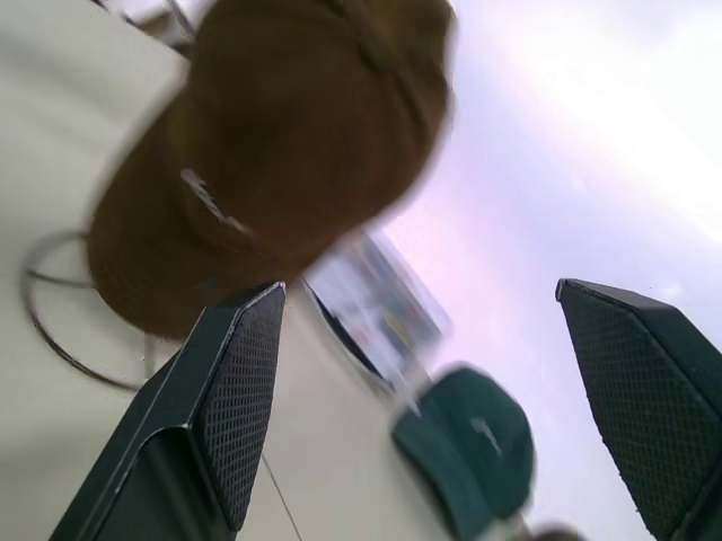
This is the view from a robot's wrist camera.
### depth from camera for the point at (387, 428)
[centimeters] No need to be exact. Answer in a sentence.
From the viewpoint of this photo, the point at (387, 428) is 52 centimeters away.

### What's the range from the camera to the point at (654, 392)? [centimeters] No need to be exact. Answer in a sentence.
In this image, the depth of the point at (654, 392) is roughly 7 centimeters.

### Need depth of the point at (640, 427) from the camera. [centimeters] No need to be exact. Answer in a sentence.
The distance between the lens and the point at (640, 427) is 7 centimeters.

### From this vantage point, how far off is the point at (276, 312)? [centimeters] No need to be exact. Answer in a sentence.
The distance from the camera to the point at (276, 312) is 10 centimeters.

